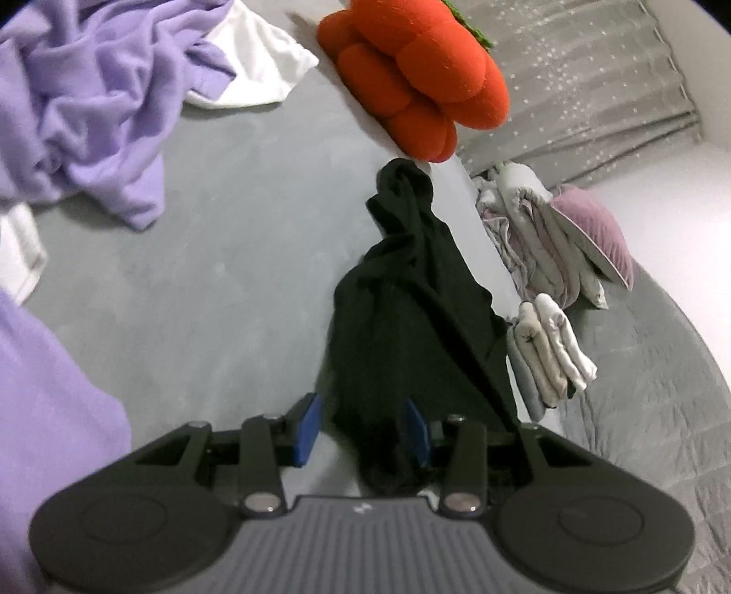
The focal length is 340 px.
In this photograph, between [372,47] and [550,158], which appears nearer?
[372,47]

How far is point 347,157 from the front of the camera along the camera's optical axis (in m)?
0.301

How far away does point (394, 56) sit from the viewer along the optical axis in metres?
0.367

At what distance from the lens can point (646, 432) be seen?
2.216 feet

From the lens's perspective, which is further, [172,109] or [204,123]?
[204,123]

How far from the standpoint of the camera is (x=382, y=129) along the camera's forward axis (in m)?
0.468

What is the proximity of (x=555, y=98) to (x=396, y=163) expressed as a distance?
7.534 ft

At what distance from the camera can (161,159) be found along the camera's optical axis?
0.393ft

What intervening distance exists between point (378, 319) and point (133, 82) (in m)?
0.172

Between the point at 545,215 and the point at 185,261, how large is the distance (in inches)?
44.24

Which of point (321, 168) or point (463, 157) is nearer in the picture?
point (321, 168)

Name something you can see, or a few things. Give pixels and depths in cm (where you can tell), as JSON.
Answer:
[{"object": "purple garment", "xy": [92, 101]}, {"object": "black garment", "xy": [411, 293]}, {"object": "grey bed", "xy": [219, 283], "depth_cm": 13.3}, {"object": "orange pumpkin plush", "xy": [421, 78], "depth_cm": 36.6}]

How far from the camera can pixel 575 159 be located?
6.354ft

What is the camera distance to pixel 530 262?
3.535 ft

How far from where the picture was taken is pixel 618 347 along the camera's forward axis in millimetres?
948

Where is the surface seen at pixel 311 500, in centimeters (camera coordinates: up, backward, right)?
(-3.5, -6.0, -1.0)

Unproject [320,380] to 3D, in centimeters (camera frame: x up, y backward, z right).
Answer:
(-2.8, -16.4, -2.1)

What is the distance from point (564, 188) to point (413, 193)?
118.7cm
